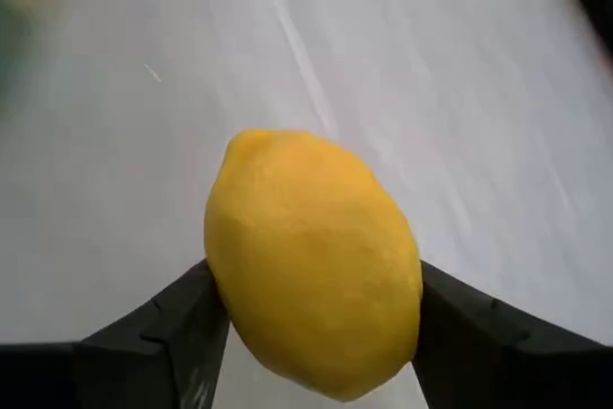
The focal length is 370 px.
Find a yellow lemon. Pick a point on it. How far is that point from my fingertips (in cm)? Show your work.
Where the fingertips would meet: pixel (312, 271), depth ≈ 10.9 cm
Yellow lemon: pixel (312, 250), depth ≈ 7.7 cm
Ahead = object depth - fingertip depth = 7.7 - 10.9 = -3.2 cm
Right of the fingertips ≈ -0.3 cm
Down from the fingertips ≈ -1.0 cm
Straight-line distance = √(ahead² + right² + down²) = √((-3.2)² + (-0.3)² + (-1.0)²) = 3.4 cm
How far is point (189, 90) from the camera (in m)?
0.23
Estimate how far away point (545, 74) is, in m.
0.21
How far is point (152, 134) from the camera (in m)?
0.22
